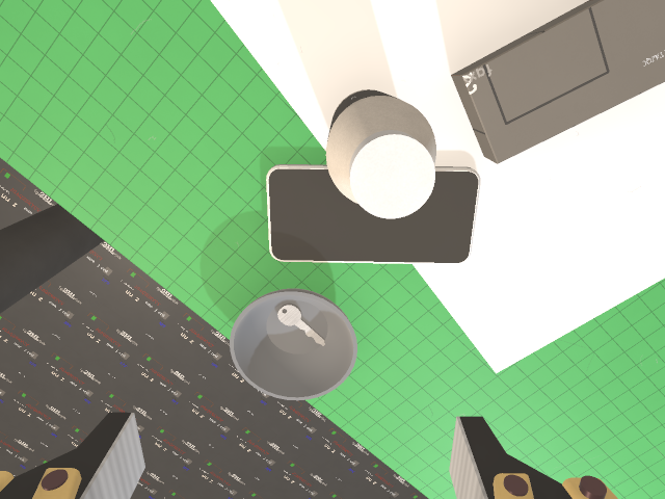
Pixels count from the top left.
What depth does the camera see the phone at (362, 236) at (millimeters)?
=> Approx. 324 millimeters
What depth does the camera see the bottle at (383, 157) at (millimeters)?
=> Approx. 153 millimeters
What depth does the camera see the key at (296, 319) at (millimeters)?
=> Approx. 351 millimeters
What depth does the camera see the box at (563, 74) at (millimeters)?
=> Approx. 262 millimeters
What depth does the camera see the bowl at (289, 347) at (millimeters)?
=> Approx. 366 millimeters
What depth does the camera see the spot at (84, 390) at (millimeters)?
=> Approx. 1567 millimeters
